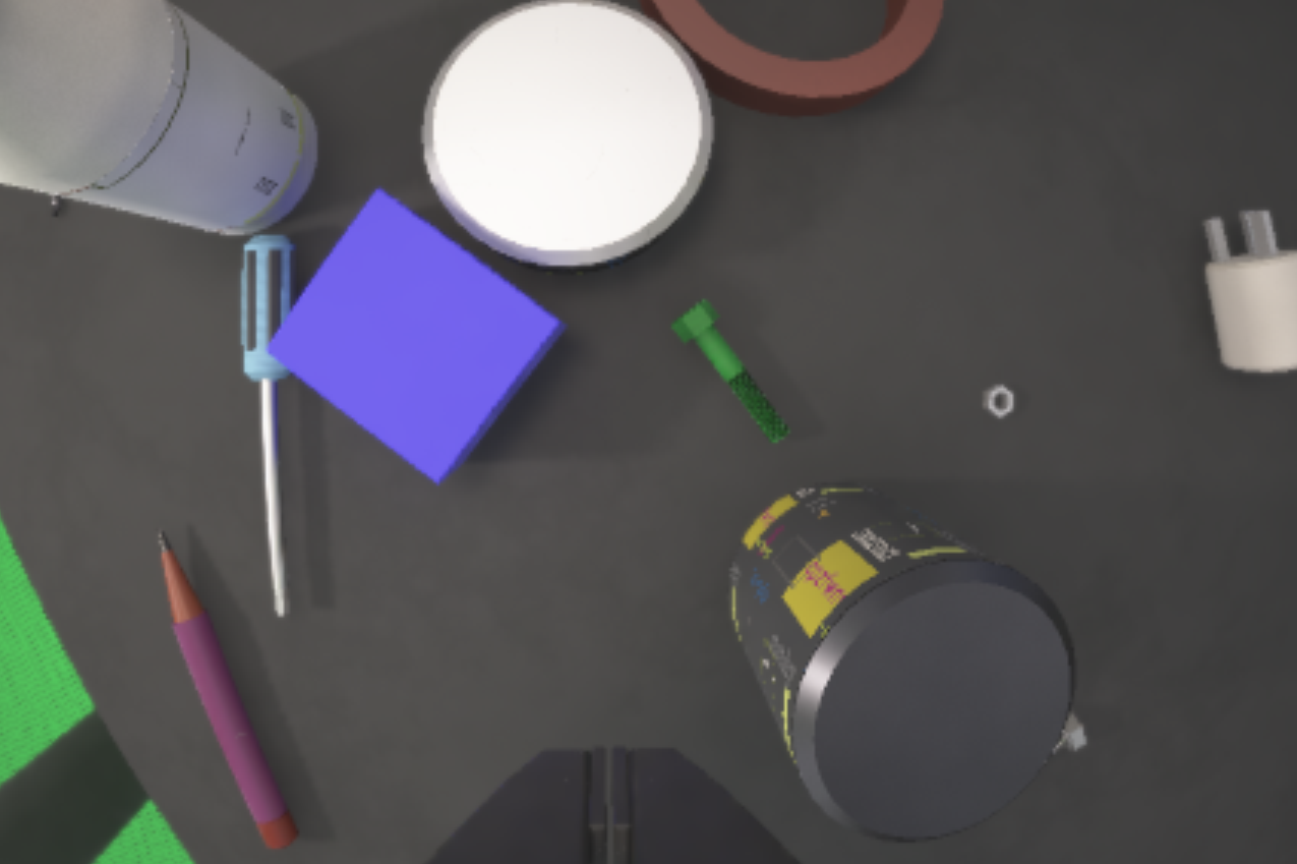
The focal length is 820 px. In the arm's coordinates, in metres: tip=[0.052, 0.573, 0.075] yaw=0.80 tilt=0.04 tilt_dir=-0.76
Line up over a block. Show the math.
Block: pixel (413, 337)
Where the gripper would land: (606, 529)
Gap right in the picture: about -0.053 m
Gap up in the picture: about 0.066 m
Picture right, in the arm's axes = (cos(yaw), sin(yaw)) = (cos(0.80), sin(0.80)) = (0.697, 0.717)
Picture up, in the arm's axes = (-sin(yaw), cos(yaw)) = (-0.717, 0.697)
Move = gap right * picture right + gap up * picture up = -0.053 * (0.697, 0.717) + 0.066 * (-0.717, 0.697) = (-0.084, 0.008) m
Goal = tip + move = (0.052, 0.573) + (-0.084, 0.008) = (-0.032, 0.581) m
Length of the move = sqrt((-0.084)^2 + 0.008^2) = 0.084 m
Lined up to begin with (within 0.02 m)? 0.084 >= 0.02, so no
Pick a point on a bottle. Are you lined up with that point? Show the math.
Bottle: pixel (71, 80)
Where the gripper would land: (606, 529)
Gap right in the picture: about -0.105 m
Gap up in the picture: about 0.122 m
Picture right, in the arm's axes = (cos(yaw), sin(yaw)) = (cos(0.80), sin(0.80)) = (0.697, 0.717)
Picture up, in the arm's axes = (-sin(yaw), cos(yaw)) = (-0.717, 0.697)
Move = gap right * picture right + gap up * picture up = -0.105 * (0.697, 0.717) + 0.122 * (-0.717, 0.697) = (-0.161, 0.010) m
Goal = tip + move = (0.052, 0.573) + (-0.161, 0.010) = (-0.109, 0.583) m
Length of the move = sqrt((-0.161)^2 + 0.010^2) = 0.161 m
Lined up (within 0.02 m)? 0.161 >= 0.02, so no
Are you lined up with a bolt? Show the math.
Bolt: pixel (727, 364)
Where the gripper would land: (606, 529)
Gap right in the picture: about 0.039 m
Gap up in the picture: about 0.056 m
Picture right, in the arm's axes = (cos(yaw), sin(yaw)) = (cos(0.80), sin(0.80)) = (0.697, 0.717)
Picture up, in the arm's axes = (-sin(yaw), cos(yaw)) = (-0.717, 0.697)
Move = gap right * picture right + gap up * picture up = 0.039 * (0.697, 0.717) + 0.056 * (-0.717, 0.697) = (-0.013, 0.067) m
Goal = tip + move = (0.052, 0.573) + (-0.013, 0.067) = (0.039, 0.640) m
Length of the move = sqrt((-0.013)^2 + 0.067^2) = 0.068 m
Lined up (within 0.02 m)? 0.068 >= 0.02, so no
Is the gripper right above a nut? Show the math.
Nut: pixel (1005, 404)
Where the gripper would land: (606, 529)
Gap right in the picture: about 0.141 m
Gap up in the picture: about 0.045 m
Picture right, in the arm's axes = (cos(yaw), sin(yaw)) = (cos(0.80), sin(0.80)) = (0.697, 0.717)
Picture up, in the arm's axes = (-sin(yaw), cos(yaw)) = (-0.717, 0.697)
Move = gap right * picture right + gap up * picture up = 0.141 * (0.697, 0.717) + 0.045 * (-0.717, 0.697) = (0.066, 0.132) m
Goal = tip + move = (0.052, 0.573) + (0.066, 0.132) = (0.118, 0.705) m
Length of the move = sqrt(0.066^2 + 0.132^2) = 0.148 m
Lined up (within 0.02 m)? 0.148 >= 0.02, so no
